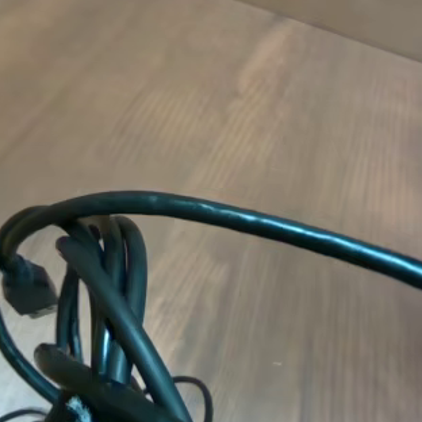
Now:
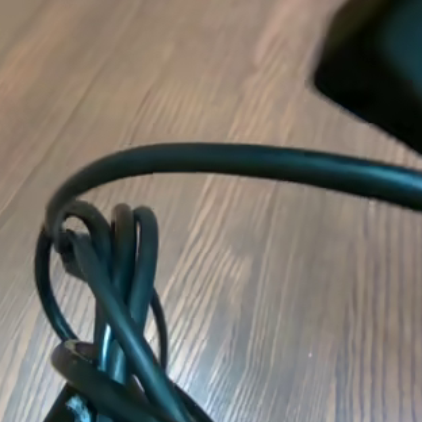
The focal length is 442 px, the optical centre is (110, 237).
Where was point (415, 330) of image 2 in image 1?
[369, 352]
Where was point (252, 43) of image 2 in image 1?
[237, 72]
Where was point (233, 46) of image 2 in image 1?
[220, 70]
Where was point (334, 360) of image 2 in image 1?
[300, 371]
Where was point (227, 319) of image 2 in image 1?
[204, 321]
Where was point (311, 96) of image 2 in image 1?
[288, 131]
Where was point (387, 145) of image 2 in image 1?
[349, 186]
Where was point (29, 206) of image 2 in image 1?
[6, 178]
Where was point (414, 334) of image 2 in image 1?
[368, 355]
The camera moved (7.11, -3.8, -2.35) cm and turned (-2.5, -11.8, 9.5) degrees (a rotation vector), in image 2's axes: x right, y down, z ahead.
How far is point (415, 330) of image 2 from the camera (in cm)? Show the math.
Match in image 1: (369, 352)
Lens distortion: too large to triangulate
Depth ≈ 37.8 cm
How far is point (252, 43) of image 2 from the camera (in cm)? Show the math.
Match in image 1: (237, 72)
Lens distortion: small
With the camera's turn undone = (237, 72) rotated by (2.5, 11.8, -9.5) degrees = (312, 7)
Shift in x = 312 - 252 = 60 px
Pixels from centre = 312 - 110 = 202 px
Depth = (focal length * move right - pixels from centre * move ahead) / shift = (442 * 7.11 - 202 * (-2.35)) / 60 = (3142.62 - (-474.7)) / 60 = 3617.32 / 60 = 60.3 cm
